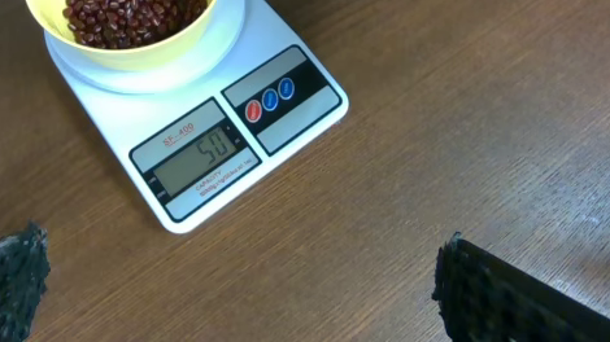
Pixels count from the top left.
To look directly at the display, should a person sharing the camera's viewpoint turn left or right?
left
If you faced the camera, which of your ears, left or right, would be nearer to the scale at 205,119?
right
